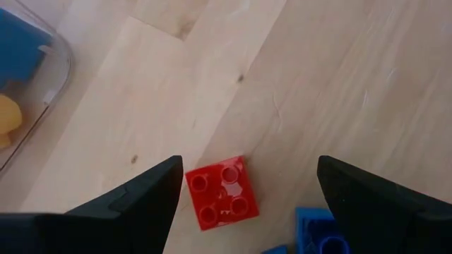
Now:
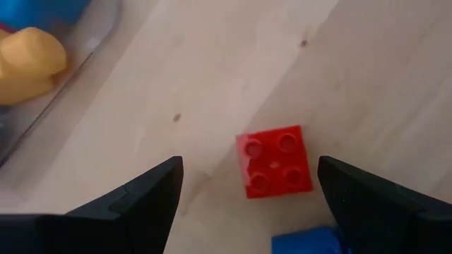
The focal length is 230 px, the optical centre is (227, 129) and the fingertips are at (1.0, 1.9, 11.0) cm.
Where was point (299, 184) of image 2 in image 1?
[245, 211]
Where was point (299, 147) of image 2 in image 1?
[243, 177]
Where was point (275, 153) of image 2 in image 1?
[222, 185]
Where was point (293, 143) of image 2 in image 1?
[237, 173]
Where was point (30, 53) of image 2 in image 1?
out of view
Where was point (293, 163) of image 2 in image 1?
[238, 192]
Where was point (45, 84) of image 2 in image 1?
[1, 142]
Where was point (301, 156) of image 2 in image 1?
[246, 185]
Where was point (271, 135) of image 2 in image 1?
[216, 168]
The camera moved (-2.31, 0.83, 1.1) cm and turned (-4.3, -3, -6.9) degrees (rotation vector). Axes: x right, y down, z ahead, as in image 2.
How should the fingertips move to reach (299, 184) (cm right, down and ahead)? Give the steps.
In image 1: (245, 211)
Lens distortion: small
With the camera's turn undone = (245, 211) rotated by (4.3, 3, 6.9) degrees = (248, 195)
Disparity in x = 248 − 299 = -51 px
Pixels from centre = 248 − 227 = 21 px
Depth = (focal length × move right − pixels from centre × move ahead) ÷ disparity = (230 × (-2.31) − 21 × 1.1) ÷ (-51) = (-531.3 − 23.1) ÷ (-51) = -554.4 ÷ (-51) = 10.9 cm
Right of the camera = (x − centre x) × depth ÷ focal length = (299 − 227) × 10.9 ÷ 230 = 3.4 cm
Down from the camera = (y − centre y) × depth ÷ focal length = (184 − 129) × 10.9 ÷ 230 = 2.6 cm
From the fingertips = (right, down, depth) − fingertips = (3.4, 2.6, 10.9) − (1.0, 1.9, 11.0) = (2.4, 0.7, -0.1) cm
Between the fingers? maybe
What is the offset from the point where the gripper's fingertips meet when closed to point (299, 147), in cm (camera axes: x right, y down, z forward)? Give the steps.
In image 1: (243, 177)
Lens distortion: small
With the camera's turn undone = (243, 177) rotated by (4.3, 3, 6.9) degrees = (250, 162)
Disparity in x = 250 − 299 = -49 px
Pixels from centre = 250 − 227 = 23 px
Depth = (focal length × move right − pixels from centre × move ahead) ÷ disparity = (230 × (-2.31) − 23 × 1.1) ÷ (-49) = (-531.3 − 25.3) ÷ (-49) = -556.6 ÷ (-49) = 11.4 cm
Right of the camera = (x − centre x) × depth ÷ focal length = (299 − 227) × 11.4 ÷ 230 = 3.6 cm
Down from the camera = (y − centre y) × depth ÷ focal length = (147 − 129) × 11.4 ÷ 230 = 0.9 cm
From the fingertips = (right, down, depth) − fingertips = (3.6, 0.9, 11.4) − (1.0, 1.9, 11.0) = (2.6, -1.0, 0.4) cm
Between the fingers? maybe
